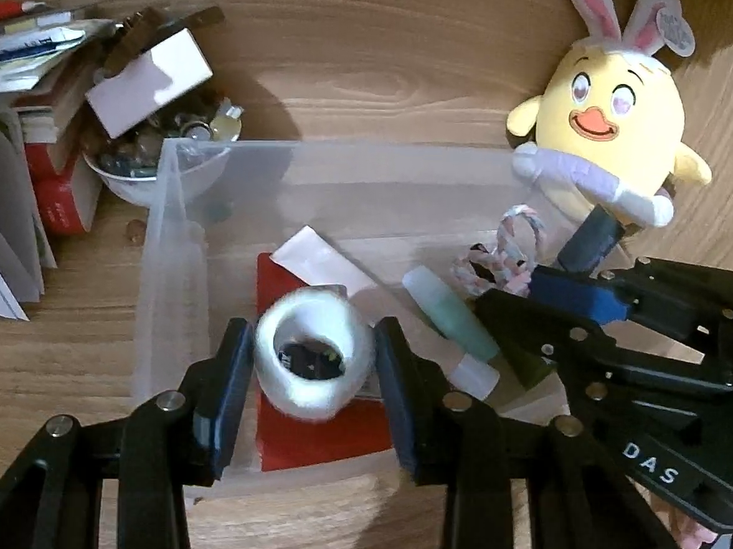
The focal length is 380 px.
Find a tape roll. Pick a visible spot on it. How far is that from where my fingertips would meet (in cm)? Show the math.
Where the fingertips would meet: pixel (314, 331), depth ≈ 13.1 cm
Tape roll: pixel (309, 314), depth ≈ 12.1 cm
Ahead = object depth - fingertip depth = 12.1 - 13.1 = -1.0 cm
Right of the fingertips ≈ -0.1 cm
Down from the fingertips ≈ -0.8 cm
Distance = √(ahead² + right² + down²) = √((-1.0)² + (-0.1)² + (-0.8)²) = 1.3 cm
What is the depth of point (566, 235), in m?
0.23
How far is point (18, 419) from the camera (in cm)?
13.8
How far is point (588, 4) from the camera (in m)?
0.24
